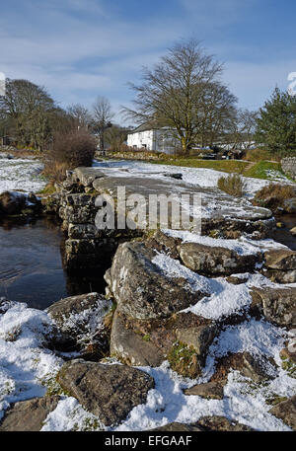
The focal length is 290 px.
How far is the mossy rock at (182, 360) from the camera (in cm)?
243.0
